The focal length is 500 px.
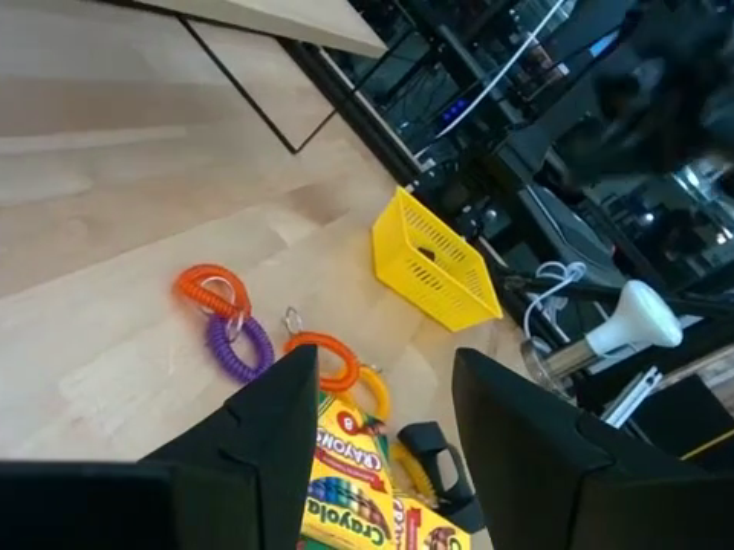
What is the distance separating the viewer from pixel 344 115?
78.4 cm

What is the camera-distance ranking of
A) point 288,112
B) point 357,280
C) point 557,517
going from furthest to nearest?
point 288,112 > point 357,280 > point 557,517

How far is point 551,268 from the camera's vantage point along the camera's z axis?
0.77 meters

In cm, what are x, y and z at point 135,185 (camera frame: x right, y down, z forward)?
(-16.2, -6.2, 33.6)

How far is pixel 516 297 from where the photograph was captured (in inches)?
30.91

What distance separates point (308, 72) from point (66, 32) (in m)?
0.44

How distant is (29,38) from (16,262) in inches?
8.12

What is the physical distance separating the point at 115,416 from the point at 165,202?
0.17 meters

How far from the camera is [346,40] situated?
1.263ft

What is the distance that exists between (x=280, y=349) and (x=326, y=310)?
0.259ft

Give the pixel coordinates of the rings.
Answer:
[222, 326]

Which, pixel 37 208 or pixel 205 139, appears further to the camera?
pixel 205 139

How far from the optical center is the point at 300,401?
0.257 feet

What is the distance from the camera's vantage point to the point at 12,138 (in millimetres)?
282

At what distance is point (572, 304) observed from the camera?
0.80 m

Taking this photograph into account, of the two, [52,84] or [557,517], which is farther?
[52,84]

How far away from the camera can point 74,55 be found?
0.37 m

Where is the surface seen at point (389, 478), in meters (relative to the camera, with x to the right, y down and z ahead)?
(0.014, 0.128, 0.310)
